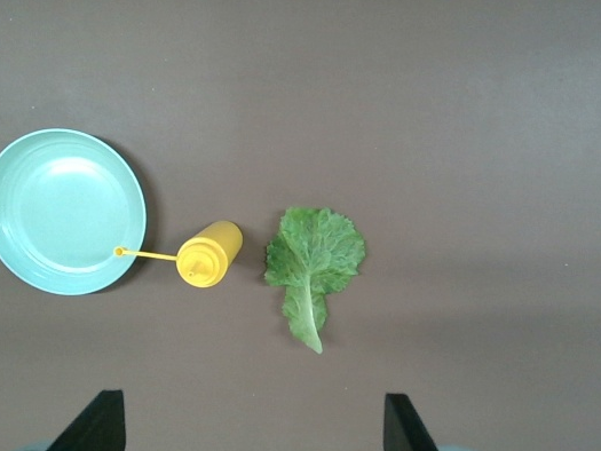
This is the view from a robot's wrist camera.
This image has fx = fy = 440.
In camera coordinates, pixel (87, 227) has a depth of 21.2 inches.
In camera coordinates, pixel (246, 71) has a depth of 20.5 inches.
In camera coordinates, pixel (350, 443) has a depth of 22.9 inches.
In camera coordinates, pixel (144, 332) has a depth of 22.1 inches.
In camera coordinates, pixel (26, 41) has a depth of 20.3 inches.
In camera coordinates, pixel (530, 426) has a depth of 22.8 inches.
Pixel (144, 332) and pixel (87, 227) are 6.0 inches apart.
